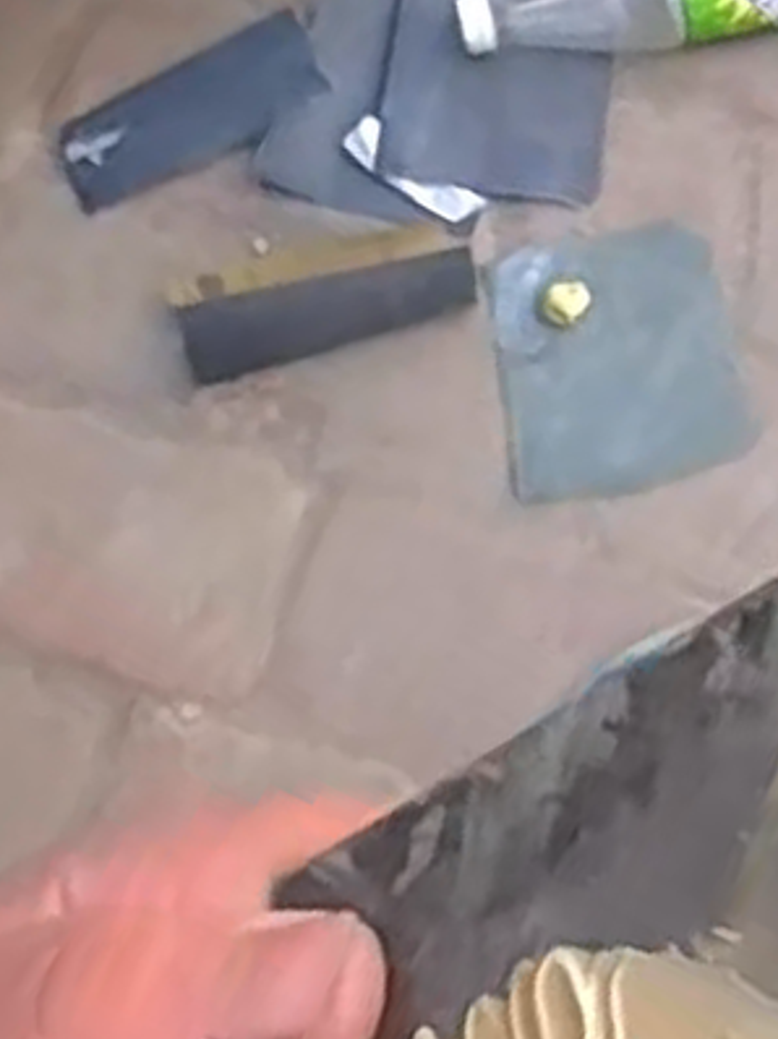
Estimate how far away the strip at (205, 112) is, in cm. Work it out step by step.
Edge pixels: (67, 184), (315, 55)
Real size ≈ 14.0 cm
Size in pixels = √((315 − 67)² + (184 − 55)²) = 280 px
Focal length ≈ 1810 px
Depth = focal length × real size / size in pixels = 1810 × 14.0 / 280 = 90.5 cm
